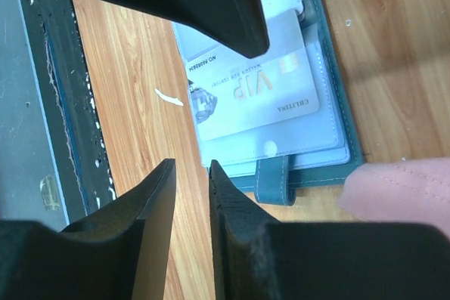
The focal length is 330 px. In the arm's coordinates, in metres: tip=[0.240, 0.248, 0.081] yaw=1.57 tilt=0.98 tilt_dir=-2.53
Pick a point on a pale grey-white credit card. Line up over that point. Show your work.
Pale grey-white credit card: at (253, 92)
Where the gripper would land: (251, 150)
Gap right in the picture ≈ 0.000 m
Gap up in the picture ≈ 0.033 m
Picture right, in the arm's axes = (cos(yaw), sin(yaw)) = (cos(1.57), sin(1.57)) = (0.001, 1.000)
Picture up, in the arm's axes = (-sin(yaw), cos(yaw)) = (-1.000, 0.001)
Move = gap right · picture right + gap up · picture up = 0.000 · (0.001, 1.000) + 0.033 · (-1.000, 0.001) = (-0.033, 0.000) m
Target = tip + move = (0.240, 0.248) + (-0.033, 0.000) = (0.207, 0.248) m
Length of the move = √((-0.033)² + 0.000²) = 0.033 m
Already lined up (within 0.02 m)? 0.033 ≥ 0.02, so no
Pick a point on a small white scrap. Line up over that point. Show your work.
Small white scrap: at (173, 100)
Where the gripper would land: (251, 150)
Gap right in the picture ≈ -0.081 m
Gap up in the picture ≈ 0.026 m
Picture right, in the arm's axes = (cos(yaw), sin(yaw)) = (cos(1.57), sin(1.57)) = (0.001, 1.000)
Picture up, in the arm's axes = (-sin(yaw), cos(yaw)) = (-1.000, 0.001)
Move = gap right · picture right + gap up · picture up = -0.081 · (0.001, 1.000) + 0.026 · (-1.000, 0.001) = (-0.026, -0.081) m
Target = tip + move = (0.240, 0.248) + (-0.026, -0.081) = (0.214, 0.167) m
Length of the move = √((-0.026)² + (-0.081)²) = 0.085 m
Already lined up (within 0.02 m)? 0.085 ≥ 0.02, so no
